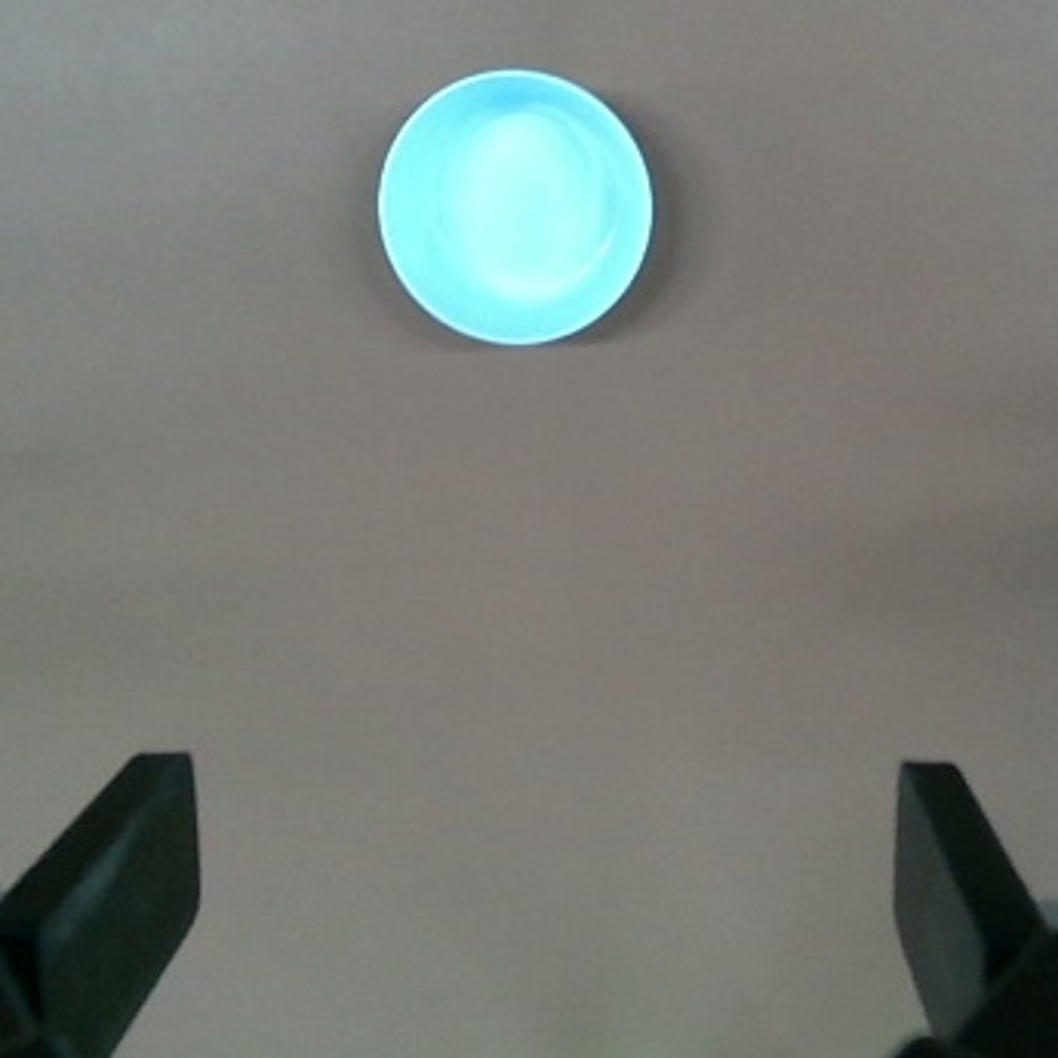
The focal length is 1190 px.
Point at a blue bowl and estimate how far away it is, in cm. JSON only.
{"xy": [518, 186], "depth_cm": 55.9}
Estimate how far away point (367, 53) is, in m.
0.551
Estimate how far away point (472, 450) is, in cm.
58.2
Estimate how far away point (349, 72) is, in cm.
55.2
